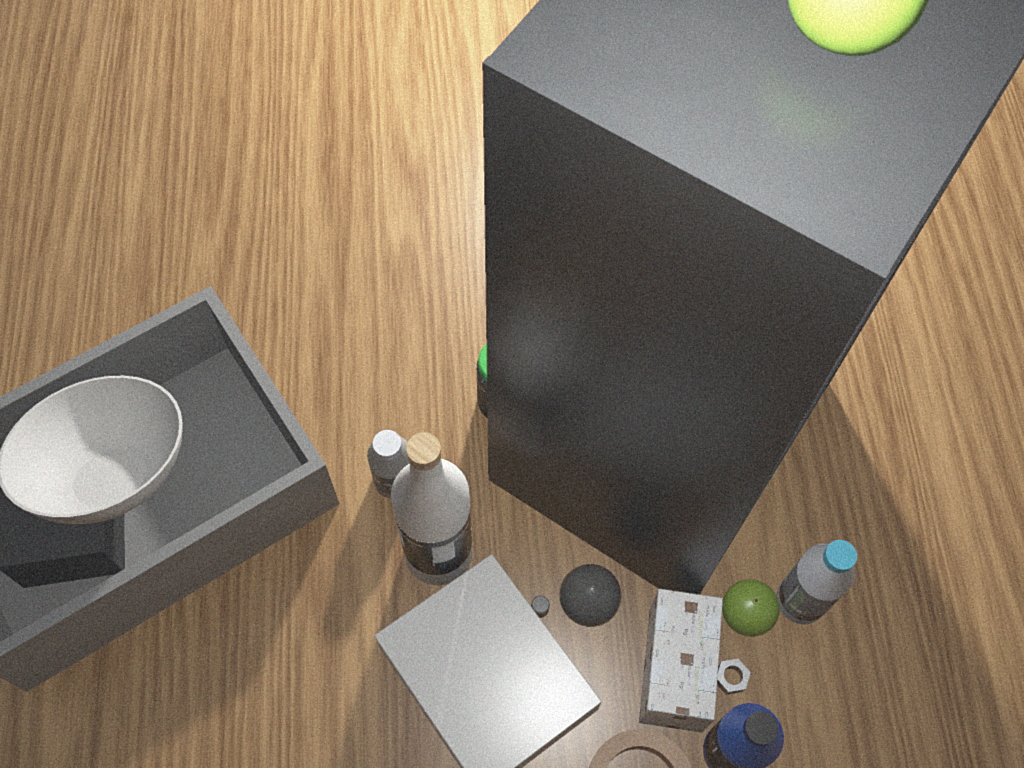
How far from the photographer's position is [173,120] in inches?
60.68

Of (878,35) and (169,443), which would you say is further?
(169,443)

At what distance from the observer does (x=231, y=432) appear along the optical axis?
4.392 feet

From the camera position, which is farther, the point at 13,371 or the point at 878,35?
the point at 13,371

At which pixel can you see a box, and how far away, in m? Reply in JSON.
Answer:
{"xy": [681, 661], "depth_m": 1.155}

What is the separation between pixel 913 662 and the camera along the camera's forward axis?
4.050ft

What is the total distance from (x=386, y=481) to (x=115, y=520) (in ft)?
0.981

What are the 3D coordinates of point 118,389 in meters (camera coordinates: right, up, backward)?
(-0.427, -0.006, -1.242)

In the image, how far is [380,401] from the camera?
136.2 centimetres

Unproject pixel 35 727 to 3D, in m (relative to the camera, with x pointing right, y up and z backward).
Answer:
(-0.496, -0.358, -1.193)

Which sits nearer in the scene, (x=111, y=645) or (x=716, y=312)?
(x=716, y=312)

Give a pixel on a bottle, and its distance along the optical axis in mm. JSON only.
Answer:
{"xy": [744, 738], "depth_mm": 1072}

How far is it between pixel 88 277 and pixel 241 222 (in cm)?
20.0

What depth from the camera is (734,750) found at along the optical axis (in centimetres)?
108.4

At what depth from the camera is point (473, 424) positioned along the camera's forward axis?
1.351 metres

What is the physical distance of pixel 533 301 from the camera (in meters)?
0.902

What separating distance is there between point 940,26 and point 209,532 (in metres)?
0.819

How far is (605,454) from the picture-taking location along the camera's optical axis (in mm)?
1057

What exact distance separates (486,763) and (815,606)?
0.373m
